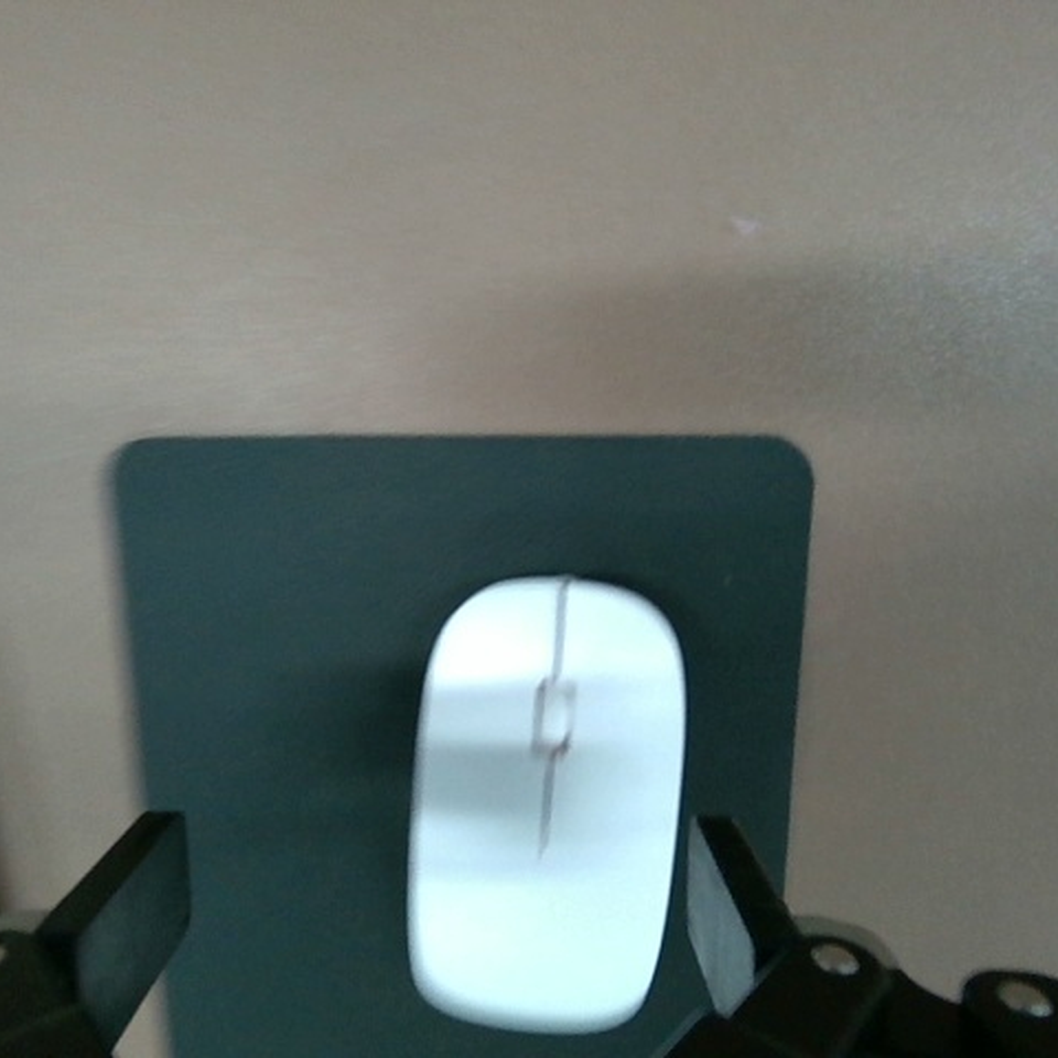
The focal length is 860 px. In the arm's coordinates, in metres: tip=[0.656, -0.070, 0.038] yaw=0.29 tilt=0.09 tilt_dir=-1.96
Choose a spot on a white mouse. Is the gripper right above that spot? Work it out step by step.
White mouse: at (549, 794)
Spot straight below the gripper: (451, 802)
Gap right in the picture ≈ 0.021 m
Gap up in the picture ≈ 0.002 m
Picture right, in the arm's axes = (cos(yaw), sin(yaw)) = (cos(0.29), sin(0.29)) = (0.958, 0.286)
Picture up, in the arm's axes = (-sin(yaw), cos(yaw)) = (-0.286, 0.958)
Move = gap right × picture right + gap up × picture up = 0.021 × (0.958, 0.286) + 0.002 × (-0.286, 0.958) = (0.020, 0.008) m
New position = tip + move = (0.656, -0.070) + (0.020, 0.008) = (0.676, -0.062) m
Distance to move = √(0.020² + 0.008²) = 0.022 m
Lined up (within 0.02 m)? 0.022 ≥ 0.02, so no
